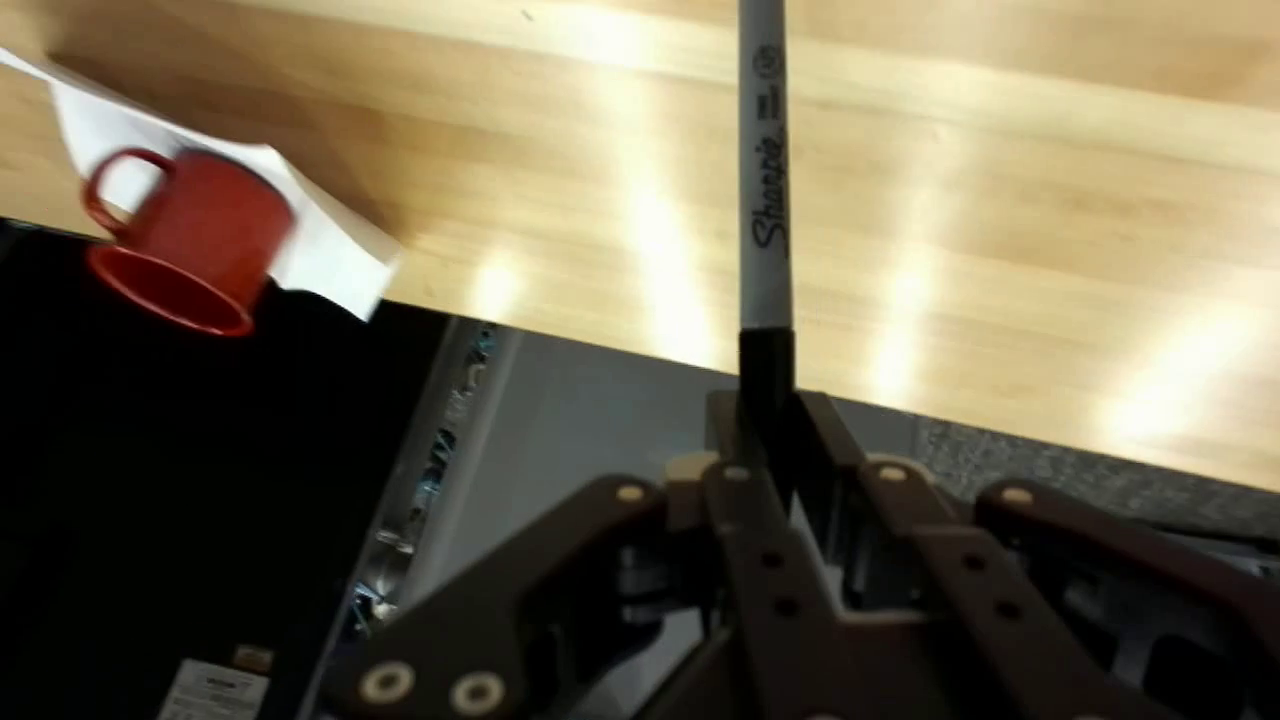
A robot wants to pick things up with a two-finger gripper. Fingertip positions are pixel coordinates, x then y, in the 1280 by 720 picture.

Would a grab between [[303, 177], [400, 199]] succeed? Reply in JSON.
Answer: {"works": true}

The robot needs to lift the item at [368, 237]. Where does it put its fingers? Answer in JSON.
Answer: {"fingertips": [[331, 194], [399, 207]]}

